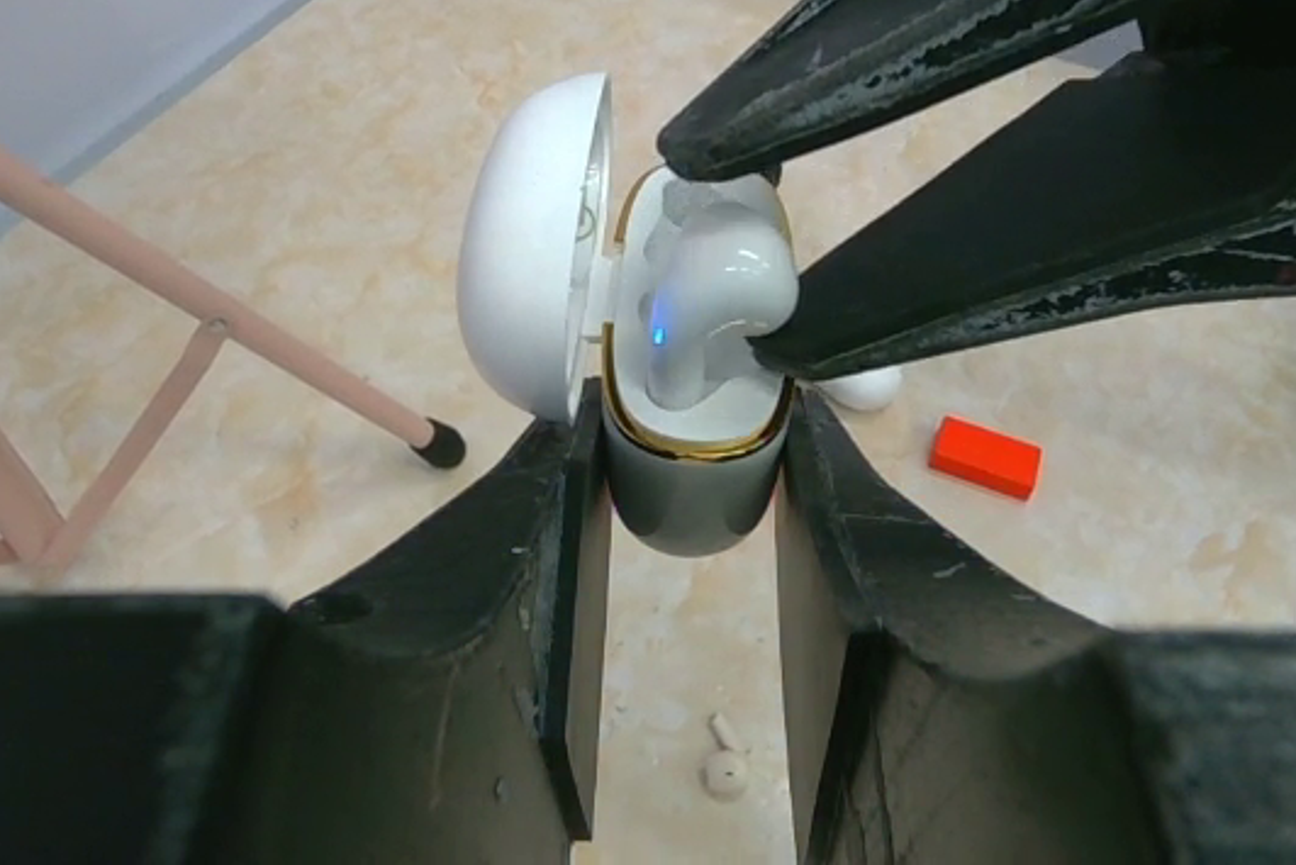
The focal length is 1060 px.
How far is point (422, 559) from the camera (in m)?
0.09
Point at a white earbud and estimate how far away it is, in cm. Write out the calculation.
Position in the image: (727, 293)
Edges: (652, 349), (778, 228)
Apparent size = sqrt((778 - 652)^2 + (349 - 228)^2) = 175 px
Real size ≈ 1.9 cm
Distance = focal length * real size / apparent size = 1060 * 1.9 / 175 = 11.5 cm
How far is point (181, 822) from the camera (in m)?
0.03
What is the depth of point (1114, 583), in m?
0.49
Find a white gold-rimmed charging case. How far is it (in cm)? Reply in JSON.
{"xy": [554, 281], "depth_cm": 11.0}
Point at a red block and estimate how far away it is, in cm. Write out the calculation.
Position in the image: (985, 456)
Edges: (933, 440), (1035, 474)
Apparent size = sqrt((1035 - 933)^2 + (474 - 440)^2) = 108 px
Real size ≈ 5.1 cm
Distance = focal length * real size / apparent size = 1060 * 5.1 / 108 = 50.1 cm
